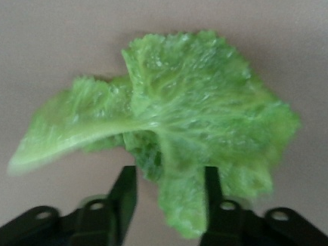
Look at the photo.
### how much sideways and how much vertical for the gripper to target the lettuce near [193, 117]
right 13 millimeters, up 43 millimeters

